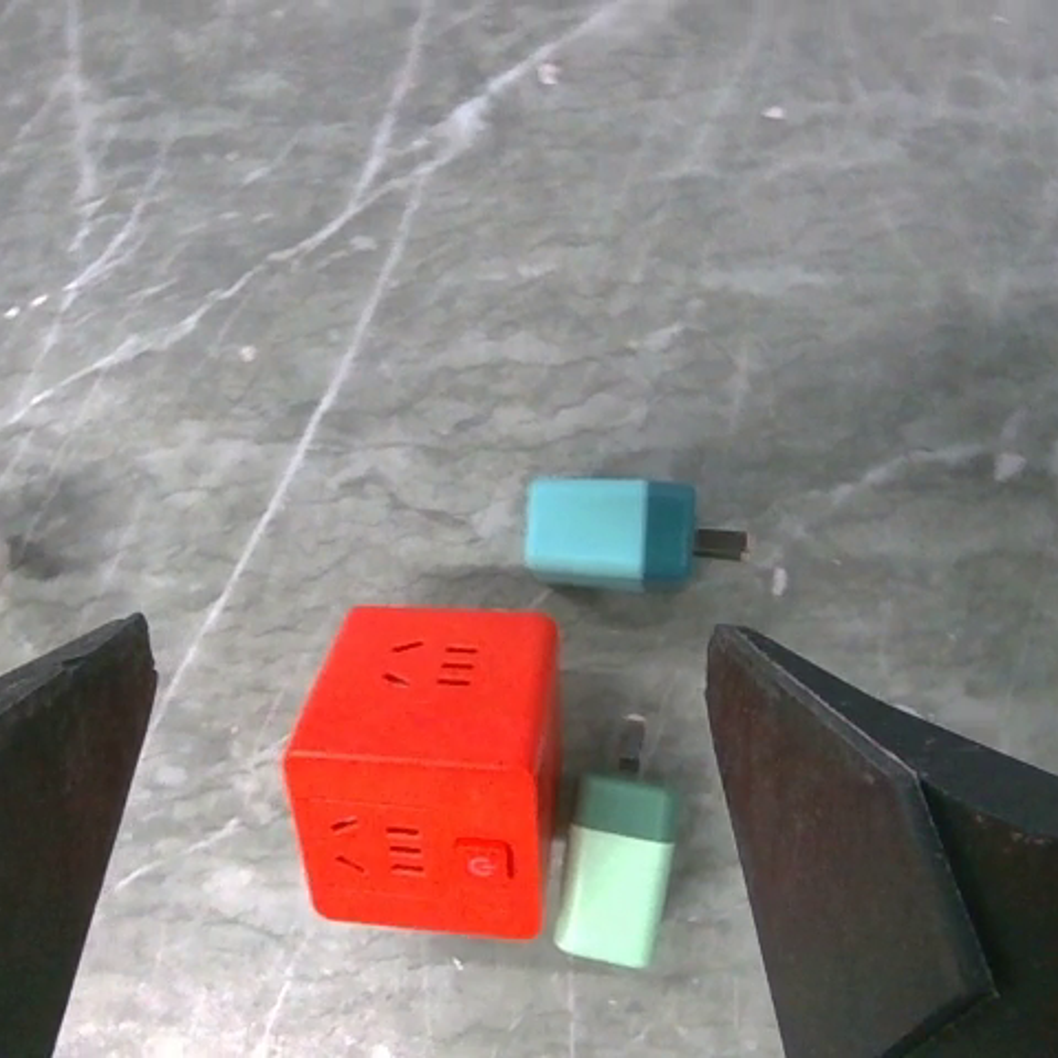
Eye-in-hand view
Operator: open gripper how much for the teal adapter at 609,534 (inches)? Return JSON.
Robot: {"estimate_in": 1.2}
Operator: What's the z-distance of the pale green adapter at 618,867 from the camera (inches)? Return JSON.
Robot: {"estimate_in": 9.5}
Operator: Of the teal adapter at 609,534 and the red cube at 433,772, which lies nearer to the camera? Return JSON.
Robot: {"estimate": "red cube"}
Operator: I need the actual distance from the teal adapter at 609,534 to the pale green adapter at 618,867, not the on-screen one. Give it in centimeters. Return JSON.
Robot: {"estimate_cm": 8.5}
